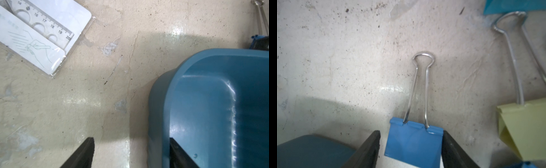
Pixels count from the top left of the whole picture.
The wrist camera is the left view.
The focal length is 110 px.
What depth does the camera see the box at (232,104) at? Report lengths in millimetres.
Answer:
160mm
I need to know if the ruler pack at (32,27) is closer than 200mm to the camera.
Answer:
Yes
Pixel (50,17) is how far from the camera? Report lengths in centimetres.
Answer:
11.2cm
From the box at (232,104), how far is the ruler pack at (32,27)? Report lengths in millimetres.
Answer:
266mm
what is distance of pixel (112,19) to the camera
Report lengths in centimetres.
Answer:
13.1cm
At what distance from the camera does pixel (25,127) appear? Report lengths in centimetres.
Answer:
11.5cm
